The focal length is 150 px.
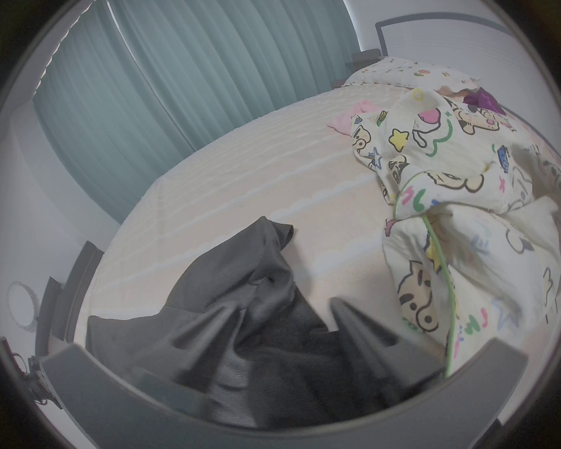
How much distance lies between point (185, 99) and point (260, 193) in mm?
1352

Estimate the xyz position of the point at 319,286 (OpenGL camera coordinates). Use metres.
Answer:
(0.030, -0.047, -0.109)

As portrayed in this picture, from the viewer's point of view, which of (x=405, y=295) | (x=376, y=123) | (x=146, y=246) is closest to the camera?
(x=405, y=295)

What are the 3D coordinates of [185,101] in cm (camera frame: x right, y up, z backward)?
(-75.8, 97.7, -87.2)

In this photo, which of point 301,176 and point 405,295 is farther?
point 301,176

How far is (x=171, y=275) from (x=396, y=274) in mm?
255

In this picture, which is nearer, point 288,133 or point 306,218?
point 306,218

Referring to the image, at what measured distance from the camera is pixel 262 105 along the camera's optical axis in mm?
1032

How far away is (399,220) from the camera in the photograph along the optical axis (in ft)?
0.264

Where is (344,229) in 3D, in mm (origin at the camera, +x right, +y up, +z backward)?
(59, -4, -132)

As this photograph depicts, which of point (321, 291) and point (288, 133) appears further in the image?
point (288, 133)

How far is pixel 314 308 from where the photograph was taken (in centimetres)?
8.6

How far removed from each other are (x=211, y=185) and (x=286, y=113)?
531 mm

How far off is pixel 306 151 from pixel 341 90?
0.825 metres

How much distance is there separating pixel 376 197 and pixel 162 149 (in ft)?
5.431

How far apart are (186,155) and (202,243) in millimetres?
1409

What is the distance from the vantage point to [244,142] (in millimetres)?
482

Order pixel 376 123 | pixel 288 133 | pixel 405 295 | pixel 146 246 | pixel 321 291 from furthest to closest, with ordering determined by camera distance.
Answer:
pixel 288 133 → pixel 146 246 → pixel 376 123 → pixel 321 291 → pixel 405 295

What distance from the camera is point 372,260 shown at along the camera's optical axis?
0.105 metres

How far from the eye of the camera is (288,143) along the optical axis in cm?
31.8

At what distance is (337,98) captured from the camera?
520 mm

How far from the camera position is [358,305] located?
3.53 inches

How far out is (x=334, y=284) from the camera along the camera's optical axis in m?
0.106
